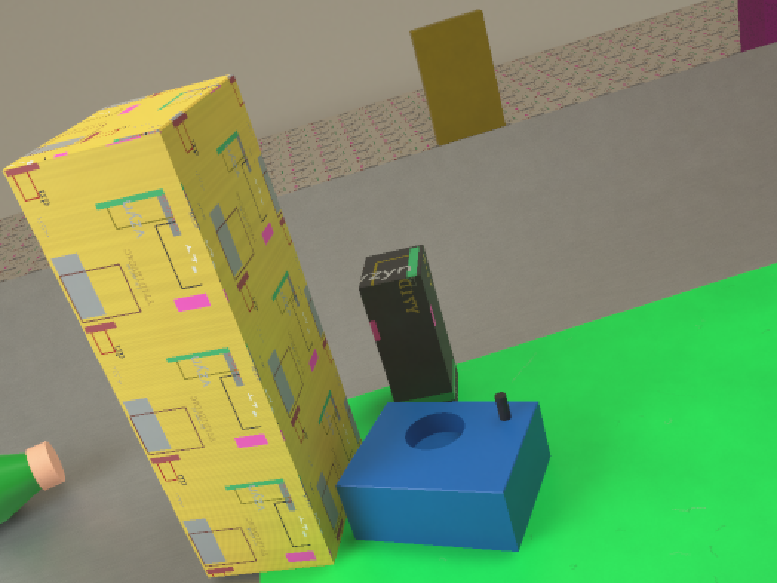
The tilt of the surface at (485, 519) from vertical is 0°.
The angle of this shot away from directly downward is 66°.
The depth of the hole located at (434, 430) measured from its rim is 13 millimeters.
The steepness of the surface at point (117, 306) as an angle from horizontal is 90°.
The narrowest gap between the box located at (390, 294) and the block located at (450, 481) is 31 millimeters.
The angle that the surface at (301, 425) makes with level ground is 90°.
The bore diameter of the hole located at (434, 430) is 33 millimeters.
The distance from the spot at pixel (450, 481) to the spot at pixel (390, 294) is 127 millimeters.
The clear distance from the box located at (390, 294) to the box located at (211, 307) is 31 millimeters.
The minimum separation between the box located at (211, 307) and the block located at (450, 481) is 8 millimeters.
